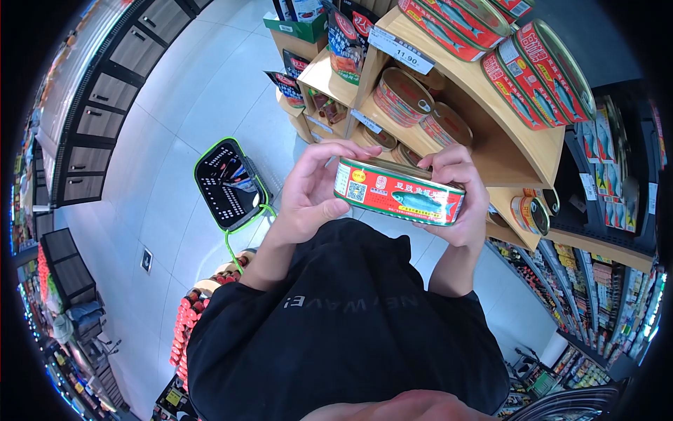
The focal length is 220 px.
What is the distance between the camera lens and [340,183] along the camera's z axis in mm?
212

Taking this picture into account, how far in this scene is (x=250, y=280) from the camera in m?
0.353

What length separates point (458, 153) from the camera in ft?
0.639

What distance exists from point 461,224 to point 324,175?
16.8cm

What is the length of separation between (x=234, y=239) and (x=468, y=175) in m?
1.833

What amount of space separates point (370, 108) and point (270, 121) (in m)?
1.183

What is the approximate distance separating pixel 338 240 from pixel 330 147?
1.128 ft

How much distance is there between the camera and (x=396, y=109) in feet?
1.538

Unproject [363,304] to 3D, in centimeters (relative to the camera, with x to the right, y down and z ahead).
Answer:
(3.0, 12.3, 29.5)

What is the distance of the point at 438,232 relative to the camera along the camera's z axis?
0.730 feet

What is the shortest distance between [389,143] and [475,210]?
680 millimetres

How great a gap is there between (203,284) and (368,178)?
1156mm

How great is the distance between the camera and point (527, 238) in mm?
499

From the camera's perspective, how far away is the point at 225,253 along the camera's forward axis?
63.53 inches

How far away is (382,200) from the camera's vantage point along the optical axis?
0.658 feet

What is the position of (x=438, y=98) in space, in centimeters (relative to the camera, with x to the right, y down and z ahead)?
(26.0, -32.7, 47.6)

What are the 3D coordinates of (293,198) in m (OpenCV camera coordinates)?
(-0.053, -0.023, 0.225)

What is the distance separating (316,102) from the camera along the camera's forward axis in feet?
2.392
